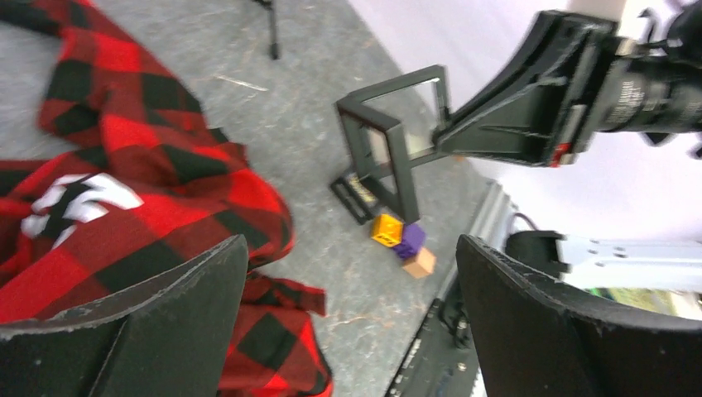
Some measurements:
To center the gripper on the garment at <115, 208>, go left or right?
Left
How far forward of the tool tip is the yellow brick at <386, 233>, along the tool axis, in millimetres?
184 mm
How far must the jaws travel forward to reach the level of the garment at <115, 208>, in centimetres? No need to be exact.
4 cm
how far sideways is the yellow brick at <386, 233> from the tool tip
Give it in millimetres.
42 mm to the right
